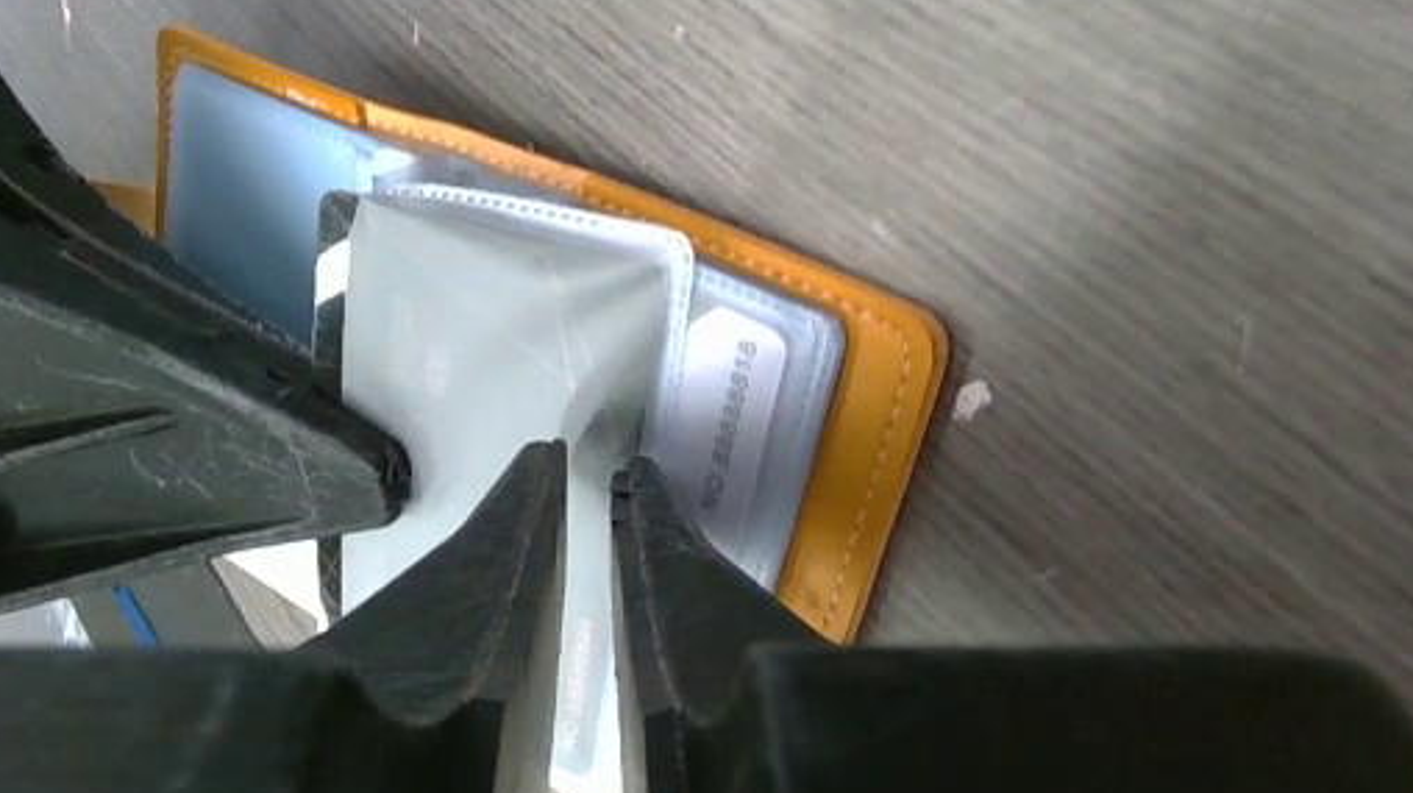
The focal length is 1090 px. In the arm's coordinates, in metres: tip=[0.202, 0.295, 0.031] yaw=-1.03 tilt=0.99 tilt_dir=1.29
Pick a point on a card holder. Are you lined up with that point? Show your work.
Card holder: at (894, 343)
Going straight down, the gripper lands at: (597, 468)
Gap right in the image ≈ 0.038 m
Gap up in the image ≈ 0.023 m
Image right, in the arm's axes = (cos(yaw), sin(yaw)) = (cos(-1.03), sin(-1.03)) = (0.515, -0.857)
Image up, in the arm's axes = (-sin(yaw), cos(yaw)) = (0.857, 0.515)
Move = gap right * image right + gap up * image up = 0.038 * (0.515, -0.857) + 0.023 * (0.857, 0.515) = (0.039, -0.021) m
Goal = tip + move = (0.202, 0.295) + (0.039, -0.021) = (0.241, 0.274) m
Length of the move = sqrt(0.039^2 + (-0.021)^2) = 0.044 m
Lined up (within 0.02 m)? 0.044 >= 0.02, so no
